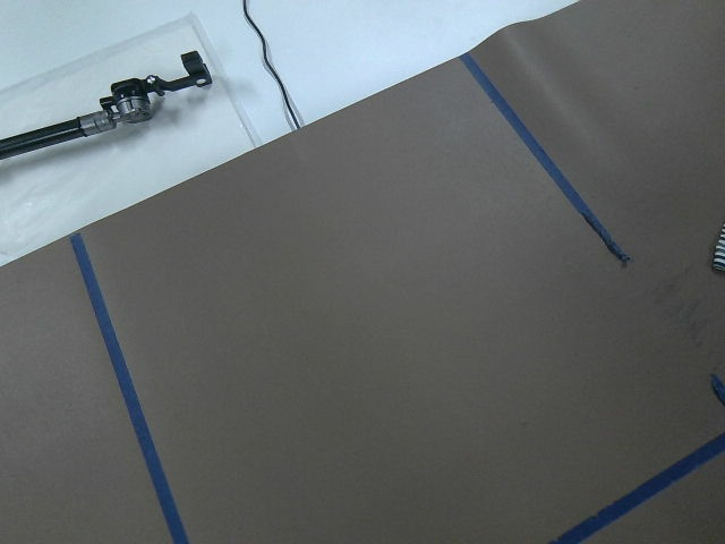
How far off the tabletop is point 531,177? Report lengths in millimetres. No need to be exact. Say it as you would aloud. Zero millimetres.
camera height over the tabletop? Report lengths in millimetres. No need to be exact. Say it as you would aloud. Four hundred seventeen millimetres.
